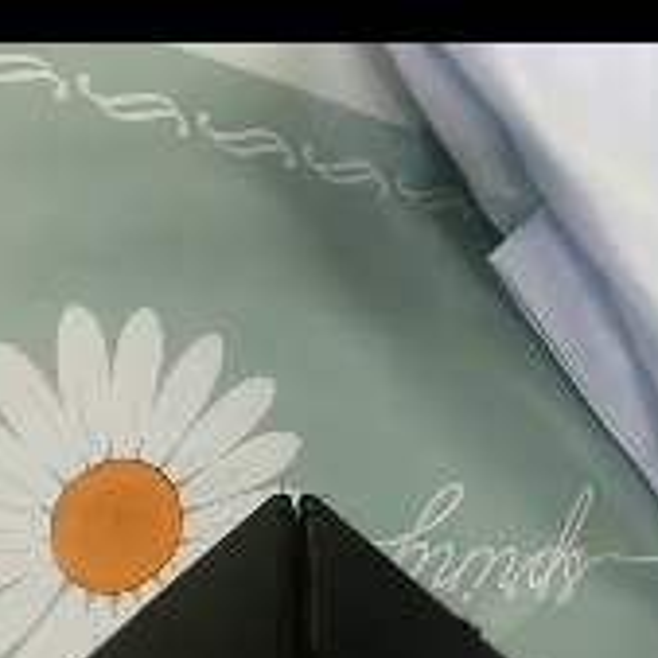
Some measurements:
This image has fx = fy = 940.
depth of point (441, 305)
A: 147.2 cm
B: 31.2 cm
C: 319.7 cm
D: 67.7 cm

B

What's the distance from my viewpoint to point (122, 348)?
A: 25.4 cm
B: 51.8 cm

A

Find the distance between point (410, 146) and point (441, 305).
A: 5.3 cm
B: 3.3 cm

A

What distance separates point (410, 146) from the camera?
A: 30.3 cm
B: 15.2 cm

A

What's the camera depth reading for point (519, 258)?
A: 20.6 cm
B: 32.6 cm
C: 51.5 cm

B

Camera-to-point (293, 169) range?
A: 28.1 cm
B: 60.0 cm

A

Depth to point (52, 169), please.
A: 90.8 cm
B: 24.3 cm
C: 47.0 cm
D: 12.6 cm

B

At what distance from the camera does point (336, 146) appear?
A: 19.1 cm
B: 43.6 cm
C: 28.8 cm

C

